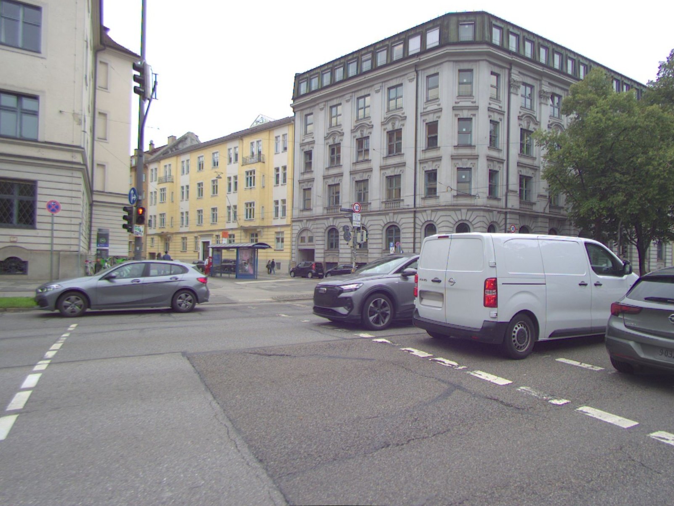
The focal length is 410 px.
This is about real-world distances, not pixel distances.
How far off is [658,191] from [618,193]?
2.02m

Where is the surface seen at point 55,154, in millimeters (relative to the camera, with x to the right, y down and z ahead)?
(-13899, -4691, 20594)

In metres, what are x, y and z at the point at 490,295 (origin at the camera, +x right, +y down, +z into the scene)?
(2.17, 0.57, 5.84)

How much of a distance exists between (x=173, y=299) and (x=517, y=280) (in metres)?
9.16

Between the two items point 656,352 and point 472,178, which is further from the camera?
point 472,178

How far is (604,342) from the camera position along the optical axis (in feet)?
16.0

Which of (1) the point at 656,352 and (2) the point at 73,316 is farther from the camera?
(2) the point at 73,316

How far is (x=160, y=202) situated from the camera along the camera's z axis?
6625 centimetres

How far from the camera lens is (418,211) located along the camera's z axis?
3748cm

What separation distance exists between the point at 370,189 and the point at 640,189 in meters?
22.1

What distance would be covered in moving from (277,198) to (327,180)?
8325 mm

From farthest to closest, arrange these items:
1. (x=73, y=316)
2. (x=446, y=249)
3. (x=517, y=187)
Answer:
(x=517, y=187) → (x=73, y=316) → (x=446, y=249)

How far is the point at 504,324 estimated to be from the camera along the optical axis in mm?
6056

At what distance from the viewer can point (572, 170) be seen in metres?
34.6

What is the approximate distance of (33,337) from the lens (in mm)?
7240

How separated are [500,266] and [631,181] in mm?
28051

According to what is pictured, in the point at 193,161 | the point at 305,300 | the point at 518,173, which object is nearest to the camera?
the point at 305,300

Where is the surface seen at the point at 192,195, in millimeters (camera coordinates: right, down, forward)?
(-21583, -8168, 62135)

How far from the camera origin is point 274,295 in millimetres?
16681

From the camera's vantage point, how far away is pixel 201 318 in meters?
10.1

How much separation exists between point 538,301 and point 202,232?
58399 millimetres

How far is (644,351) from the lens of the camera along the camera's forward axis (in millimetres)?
4413

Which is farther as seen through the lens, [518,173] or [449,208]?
[518,173]
